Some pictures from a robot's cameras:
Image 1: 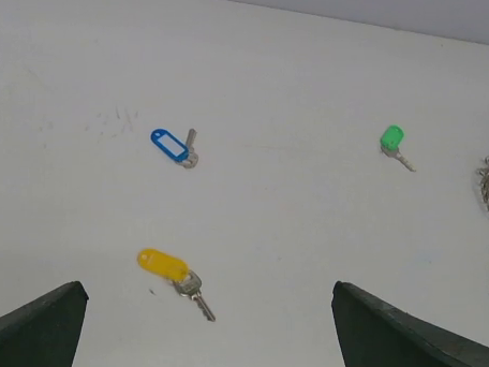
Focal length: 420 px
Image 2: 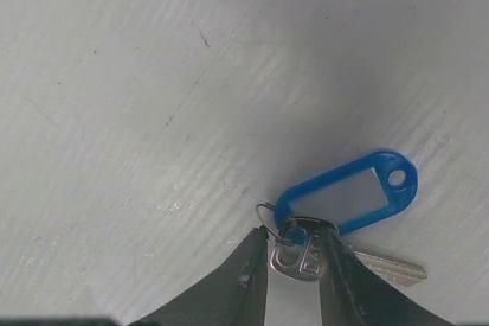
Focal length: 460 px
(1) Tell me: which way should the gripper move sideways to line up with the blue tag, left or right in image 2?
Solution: right
